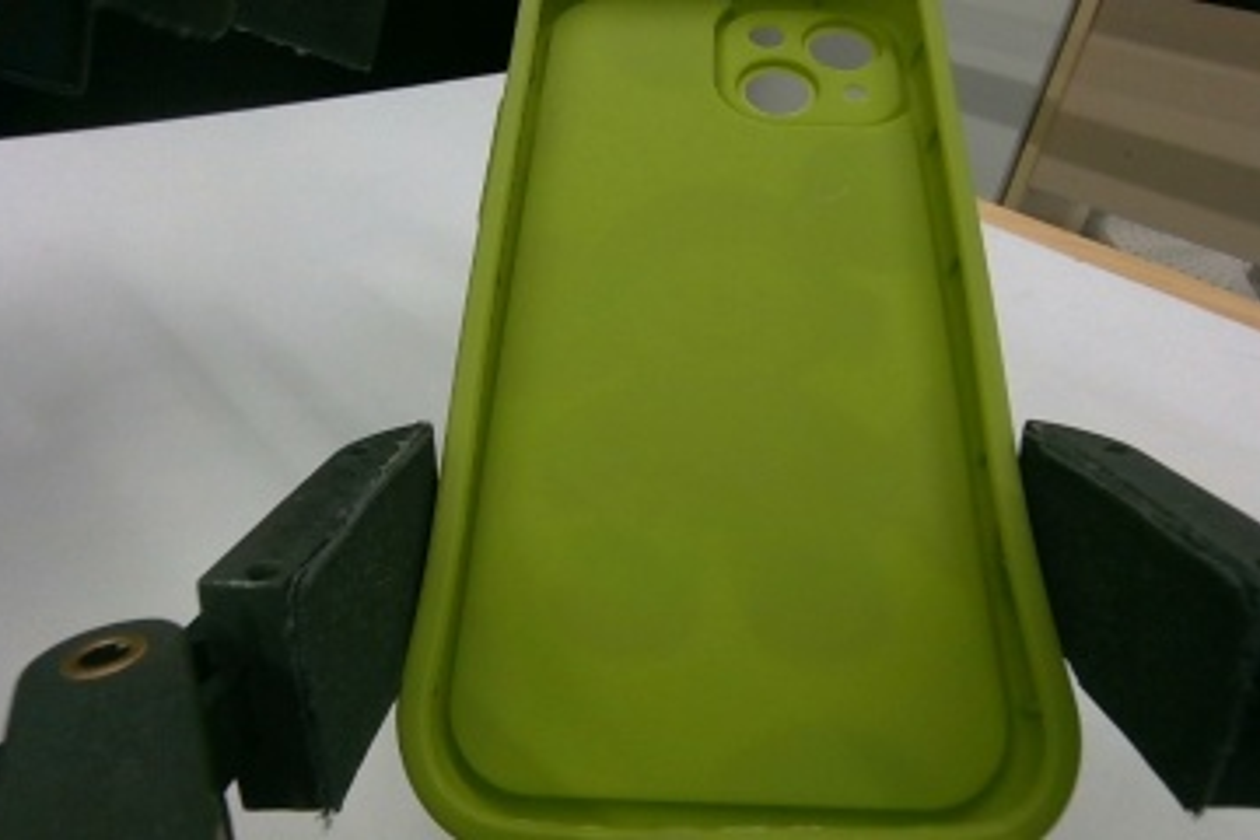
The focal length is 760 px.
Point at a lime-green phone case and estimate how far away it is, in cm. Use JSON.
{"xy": [736, 645], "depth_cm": 9.0}
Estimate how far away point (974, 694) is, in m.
0.087
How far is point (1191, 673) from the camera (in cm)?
6.5
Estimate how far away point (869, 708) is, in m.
0.087
